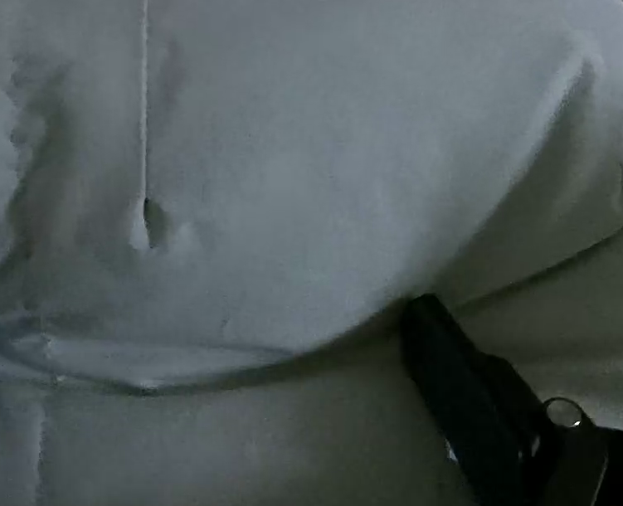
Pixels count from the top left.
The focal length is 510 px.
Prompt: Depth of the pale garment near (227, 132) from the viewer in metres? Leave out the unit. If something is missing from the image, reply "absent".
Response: 0.093

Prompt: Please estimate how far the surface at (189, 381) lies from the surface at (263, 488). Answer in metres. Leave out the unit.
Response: 0.030

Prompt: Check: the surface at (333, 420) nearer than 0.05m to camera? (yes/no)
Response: no

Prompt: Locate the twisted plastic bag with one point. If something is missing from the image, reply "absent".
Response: absent

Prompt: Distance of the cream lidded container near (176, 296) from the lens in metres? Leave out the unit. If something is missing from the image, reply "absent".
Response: absent

